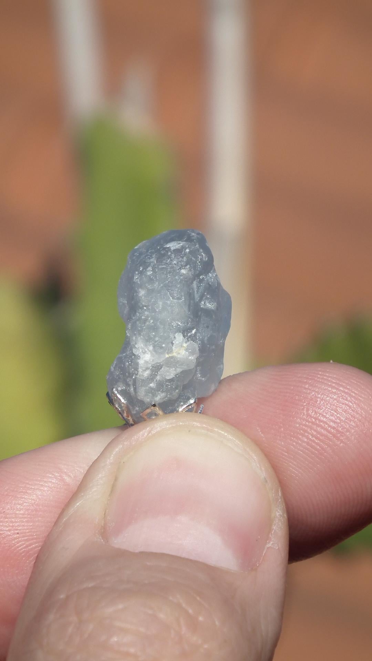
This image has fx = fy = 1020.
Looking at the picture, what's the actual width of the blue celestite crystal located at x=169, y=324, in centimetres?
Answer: 1.0 centimetres
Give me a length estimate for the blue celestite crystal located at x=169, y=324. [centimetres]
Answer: 1.8 centimetres
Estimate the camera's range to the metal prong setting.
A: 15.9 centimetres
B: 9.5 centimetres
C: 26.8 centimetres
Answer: B
